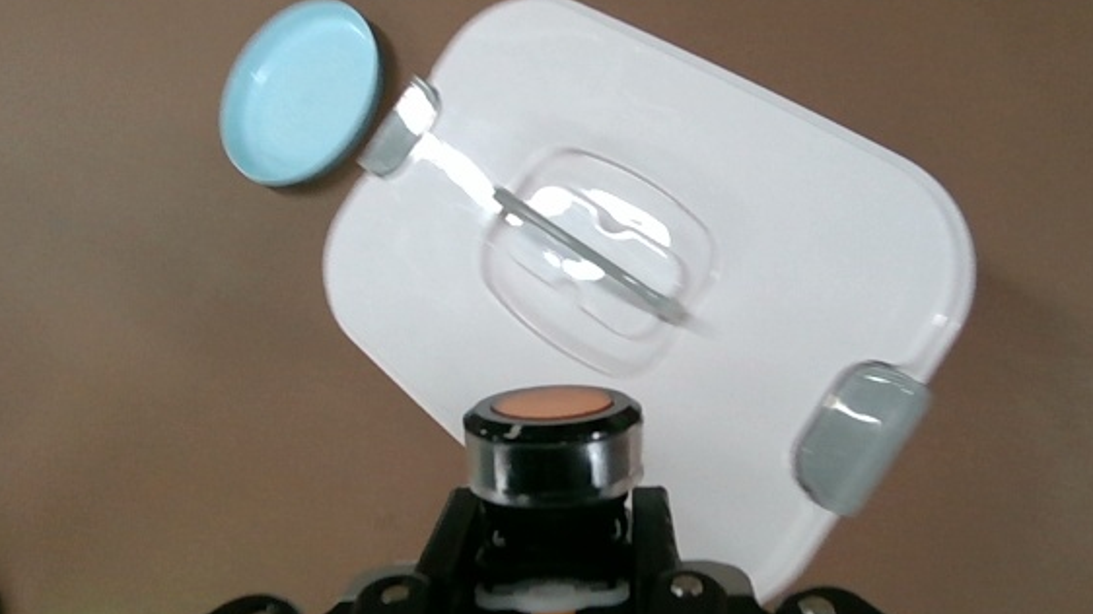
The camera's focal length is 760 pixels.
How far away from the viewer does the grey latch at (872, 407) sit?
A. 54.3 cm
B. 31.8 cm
B.
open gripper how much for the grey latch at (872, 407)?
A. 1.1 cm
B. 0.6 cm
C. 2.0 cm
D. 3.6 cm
D.
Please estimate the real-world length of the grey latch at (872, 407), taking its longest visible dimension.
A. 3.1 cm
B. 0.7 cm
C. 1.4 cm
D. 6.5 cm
D.
